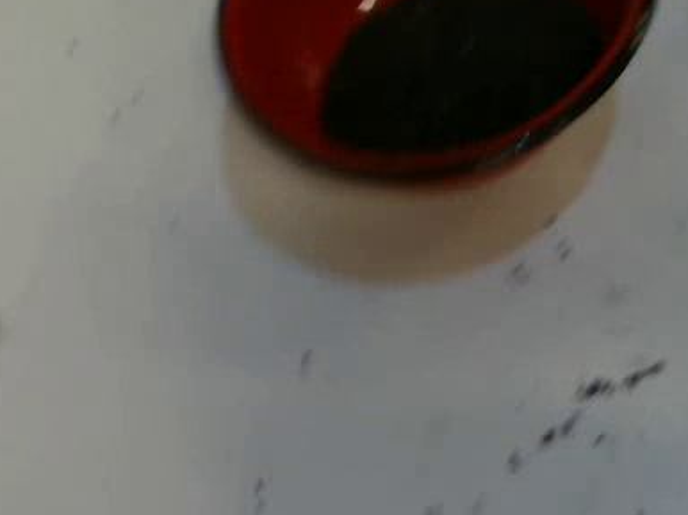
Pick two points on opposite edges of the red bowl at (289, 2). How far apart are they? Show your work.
True size ≈ 13.8 cm
Opposite edges: (225, 64), (626, 64)
Apparent size = 626 - 225 = 401 px
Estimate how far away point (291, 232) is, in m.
0.42
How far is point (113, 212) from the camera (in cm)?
43.7
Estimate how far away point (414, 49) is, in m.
0.43
